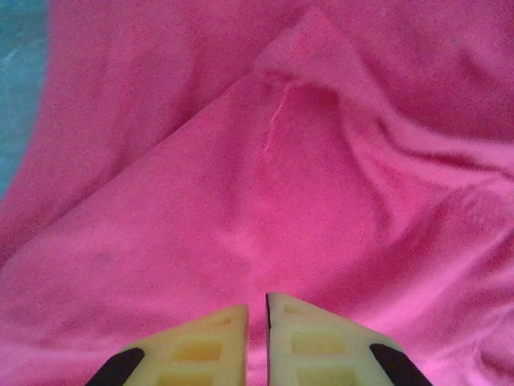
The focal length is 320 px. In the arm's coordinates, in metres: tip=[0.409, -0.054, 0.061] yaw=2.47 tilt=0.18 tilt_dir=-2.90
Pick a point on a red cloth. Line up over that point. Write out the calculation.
Red cloth: pixel (233, 150)
Spot straight below the gripper: (246, 242)
Error right in the picture ≈ -0.004 m
Error up in the picture ≈ 0.040 m
Picture right, in the arm's axes = (cos(yaw), sin(yaw)) = (cos(2.47), sin(2.47)) = (-0.783, 0.622)
Picture up, in the arm's axes = (-sin(yaw), cos(yaw)) = (-0.622, -0.783)
Move = error right × picture right + error up × picture up = -0.004 × (-0.783, 0.622) + 0.040 × (-0.622, -0.783) = (-0.022, -0.034) m
Target = tip + move = (0.409, -0.054) + (-0.022, -0.034) = (0.387, -0.088) m
Distance to move = √((-0.022)² + (-0.034)²) = 0.040 m
Lined up before moving (within 0.02 m)? 0.040 ≥ 0.02, so no
